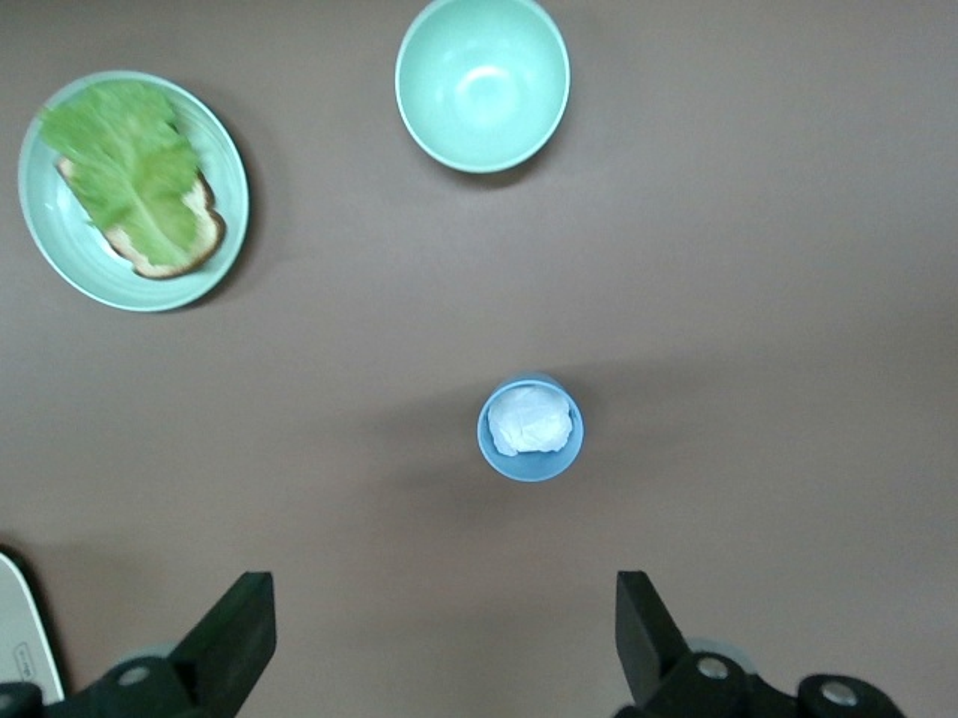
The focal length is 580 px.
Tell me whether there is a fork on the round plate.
No, there is no fork on the plate.
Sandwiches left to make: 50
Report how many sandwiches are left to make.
50 sandwiches
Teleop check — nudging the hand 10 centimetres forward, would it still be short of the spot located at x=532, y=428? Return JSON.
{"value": true}
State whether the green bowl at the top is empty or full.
The green bowl is empty.
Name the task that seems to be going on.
Making a sandwich
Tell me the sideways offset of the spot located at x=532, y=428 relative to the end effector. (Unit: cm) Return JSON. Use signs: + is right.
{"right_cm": 4.9}
